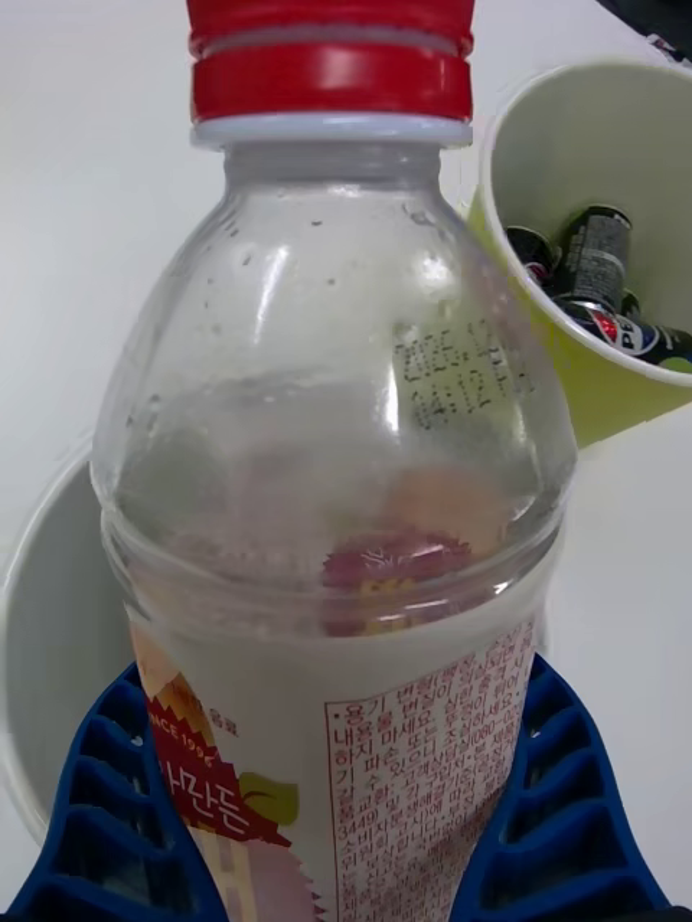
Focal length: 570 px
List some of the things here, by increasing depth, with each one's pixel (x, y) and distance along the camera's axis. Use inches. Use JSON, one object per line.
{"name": "black soda can", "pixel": [652, 345], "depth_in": 12.8}
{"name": "yellow bucket", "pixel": [619, 134], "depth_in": 14.2}
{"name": "black soda can", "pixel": [594, 245], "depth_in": 15.2}
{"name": "black soda can", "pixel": [531, 248], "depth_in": 15.7}
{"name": "black soda can", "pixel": [630, 309], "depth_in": 16.3}

